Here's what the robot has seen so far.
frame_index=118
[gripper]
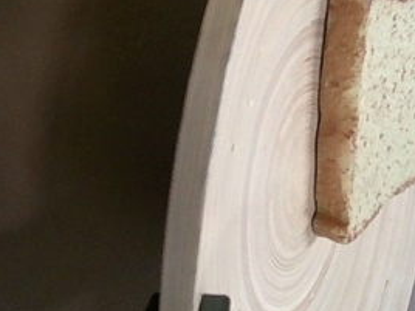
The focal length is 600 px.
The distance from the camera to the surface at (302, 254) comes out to 271 millimeters.
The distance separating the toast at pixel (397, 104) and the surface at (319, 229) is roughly 68 millimeters.
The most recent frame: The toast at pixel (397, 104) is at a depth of 274 millimeters.
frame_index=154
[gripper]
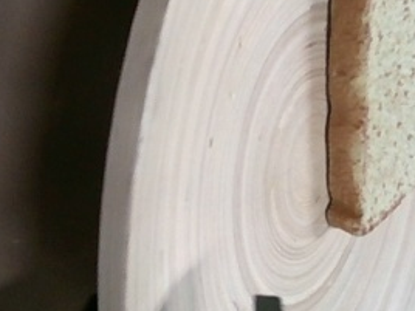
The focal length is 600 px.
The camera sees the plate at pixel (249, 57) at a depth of 196 millimeters.
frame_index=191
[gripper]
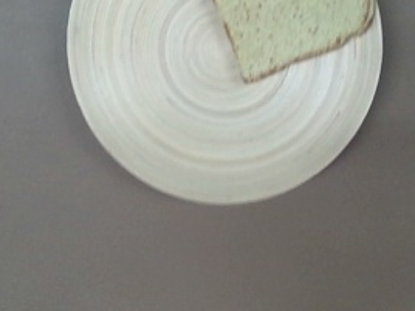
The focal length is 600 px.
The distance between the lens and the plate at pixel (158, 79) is 607 millimeters.
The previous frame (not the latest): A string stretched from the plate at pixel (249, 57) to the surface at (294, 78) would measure 39 millimeters.
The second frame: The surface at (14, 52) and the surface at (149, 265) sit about 59 millimeters from each other.
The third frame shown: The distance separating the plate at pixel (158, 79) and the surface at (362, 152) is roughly 223 millimeters.
